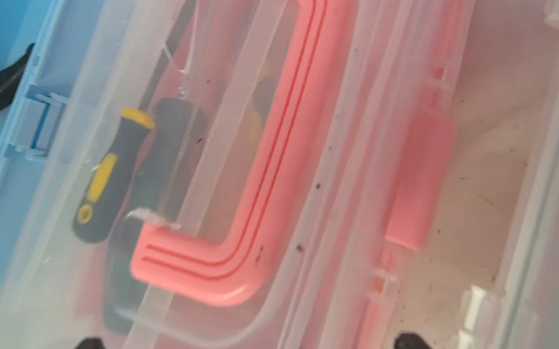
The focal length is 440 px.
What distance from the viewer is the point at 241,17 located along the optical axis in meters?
0.17

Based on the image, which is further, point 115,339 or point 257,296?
point 115,339

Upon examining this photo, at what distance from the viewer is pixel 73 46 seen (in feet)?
0.99

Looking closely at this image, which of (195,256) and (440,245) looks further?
(440,245)

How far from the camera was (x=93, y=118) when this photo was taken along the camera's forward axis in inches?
7.33

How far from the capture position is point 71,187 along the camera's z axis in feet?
0.62

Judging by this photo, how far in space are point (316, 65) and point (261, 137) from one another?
0.03 meters

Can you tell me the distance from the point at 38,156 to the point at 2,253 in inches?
2.85

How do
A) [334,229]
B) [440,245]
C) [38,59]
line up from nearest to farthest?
[334,229]
[440,245]
[38,59]

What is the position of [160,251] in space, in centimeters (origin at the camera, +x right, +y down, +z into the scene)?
(-4.3, 2.5, 15.8)

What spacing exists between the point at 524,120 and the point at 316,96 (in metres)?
0.14

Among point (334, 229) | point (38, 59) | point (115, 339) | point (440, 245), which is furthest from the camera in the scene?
point (38, 59)

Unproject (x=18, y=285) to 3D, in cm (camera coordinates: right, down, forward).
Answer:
(-11.4, 4.4, 18.8)

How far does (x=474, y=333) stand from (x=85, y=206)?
160mm

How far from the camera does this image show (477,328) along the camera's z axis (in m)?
0.17

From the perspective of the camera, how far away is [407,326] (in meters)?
0.25

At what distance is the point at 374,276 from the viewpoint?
0.17 m

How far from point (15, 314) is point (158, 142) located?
0.09 m

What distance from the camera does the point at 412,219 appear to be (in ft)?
0.54

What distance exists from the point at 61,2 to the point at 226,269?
0.24 m

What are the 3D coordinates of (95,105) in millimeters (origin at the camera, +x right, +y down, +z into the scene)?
(-84, -30, 190)

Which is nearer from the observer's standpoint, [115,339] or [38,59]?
[115,339]

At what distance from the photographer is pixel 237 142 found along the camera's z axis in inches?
6.50
